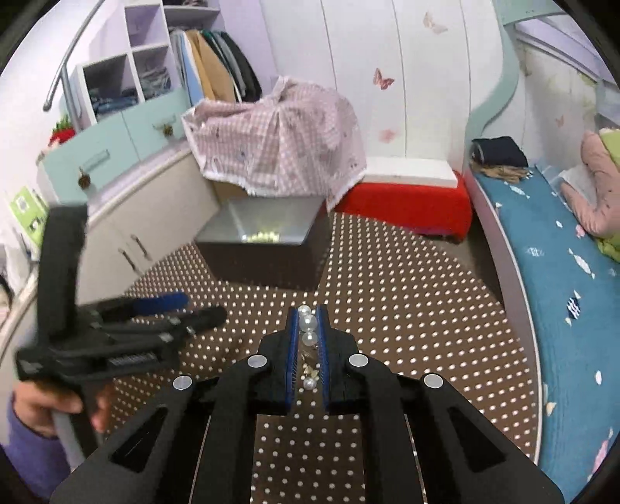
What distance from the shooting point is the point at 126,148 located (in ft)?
2.195

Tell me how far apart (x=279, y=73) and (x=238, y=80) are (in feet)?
0.977

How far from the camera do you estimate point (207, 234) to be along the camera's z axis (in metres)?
0.270

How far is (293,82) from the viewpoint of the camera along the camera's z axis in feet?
3.664

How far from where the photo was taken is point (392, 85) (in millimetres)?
1043

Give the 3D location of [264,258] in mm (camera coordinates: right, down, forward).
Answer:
(-42, 0, 247)

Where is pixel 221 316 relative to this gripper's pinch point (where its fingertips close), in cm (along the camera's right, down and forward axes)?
(-6.7, 0.9, 4.8)

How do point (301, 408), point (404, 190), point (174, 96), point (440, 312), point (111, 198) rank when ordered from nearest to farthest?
1. point (301, 408)
2. point (440, 312)
3. point (111, 198)
4. point (174, 96)
5. point (404, 190)

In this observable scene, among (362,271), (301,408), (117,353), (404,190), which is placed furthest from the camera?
(404,190)

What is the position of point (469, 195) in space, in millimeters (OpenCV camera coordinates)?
(940, -360, 1108)

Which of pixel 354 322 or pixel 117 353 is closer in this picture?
pixel 117 353

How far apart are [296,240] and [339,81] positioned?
4.534ft

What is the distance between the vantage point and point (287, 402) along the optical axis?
6.3cm

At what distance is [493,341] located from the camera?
0.548ft

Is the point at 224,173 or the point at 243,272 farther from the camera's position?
the point at 224,173

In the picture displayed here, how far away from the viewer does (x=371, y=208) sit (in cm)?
126.0

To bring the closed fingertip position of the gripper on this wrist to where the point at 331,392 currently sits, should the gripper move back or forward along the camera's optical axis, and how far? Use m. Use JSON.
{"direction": "back", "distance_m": 0.064}

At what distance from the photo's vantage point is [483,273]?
103.2 cm

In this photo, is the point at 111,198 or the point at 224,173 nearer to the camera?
the point at 111,198

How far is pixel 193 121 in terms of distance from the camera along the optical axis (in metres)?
0.826

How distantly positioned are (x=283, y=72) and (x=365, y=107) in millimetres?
555

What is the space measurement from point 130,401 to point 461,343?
0.355m

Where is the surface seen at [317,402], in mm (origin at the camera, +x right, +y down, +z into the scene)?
(10, 119, 173)

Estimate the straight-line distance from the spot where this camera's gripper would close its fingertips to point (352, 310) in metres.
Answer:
0.117

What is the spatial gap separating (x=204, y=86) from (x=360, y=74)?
86.2cm

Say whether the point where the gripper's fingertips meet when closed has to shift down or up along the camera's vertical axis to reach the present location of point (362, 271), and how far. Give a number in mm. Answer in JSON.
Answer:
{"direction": "up", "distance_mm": 22}

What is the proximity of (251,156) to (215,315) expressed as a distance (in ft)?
2.499
